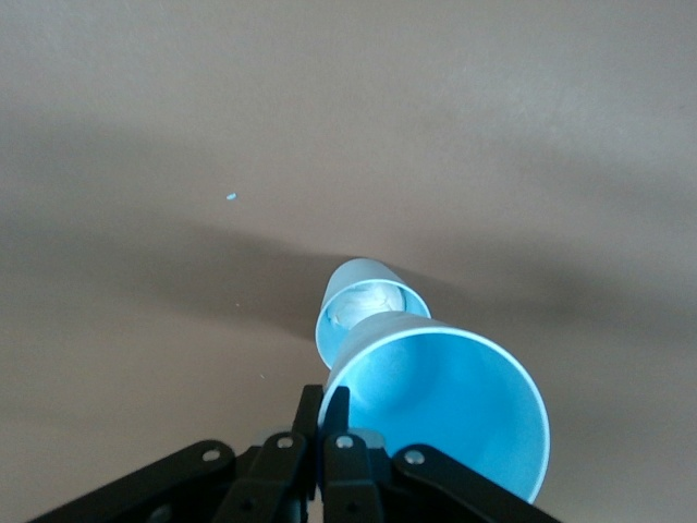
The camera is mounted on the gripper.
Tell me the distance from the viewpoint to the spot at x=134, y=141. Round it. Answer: 30 centimetres
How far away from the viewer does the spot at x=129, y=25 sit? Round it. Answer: 28 centimetres
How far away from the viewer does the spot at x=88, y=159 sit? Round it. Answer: 30 centimetres
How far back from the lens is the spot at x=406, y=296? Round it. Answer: 32 centimetres
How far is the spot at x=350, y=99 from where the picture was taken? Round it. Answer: 31 centimetres
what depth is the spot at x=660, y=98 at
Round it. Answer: 32 centimetres
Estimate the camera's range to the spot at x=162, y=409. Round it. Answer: 37 centimetres
